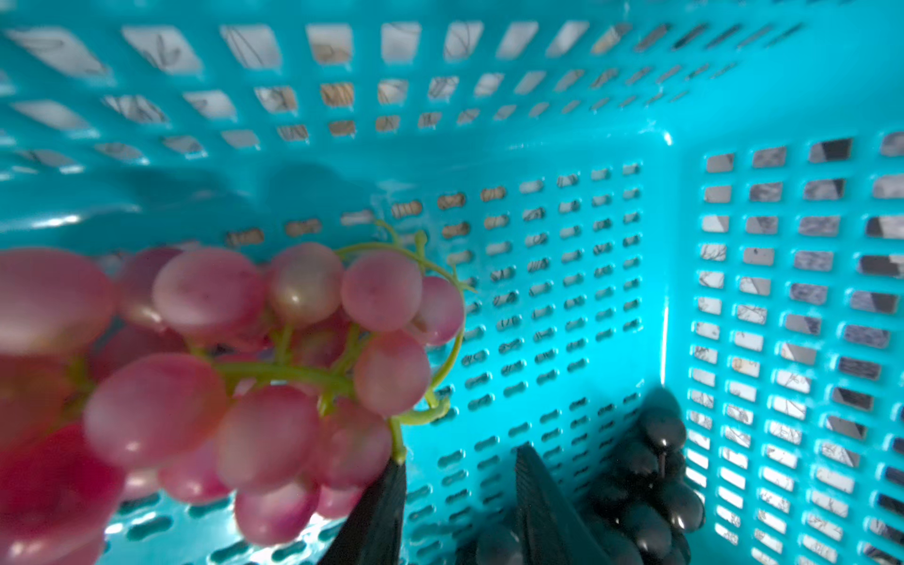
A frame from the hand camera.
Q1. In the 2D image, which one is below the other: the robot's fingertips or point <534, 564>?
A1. point <534, 564>

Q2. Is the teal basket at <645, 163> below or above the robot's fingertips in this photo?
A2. above

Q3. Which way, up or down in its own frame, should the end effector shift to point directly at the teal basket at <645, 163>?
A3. up

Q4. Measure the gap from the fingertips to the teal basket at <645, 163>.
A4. roughly 12.5 cm

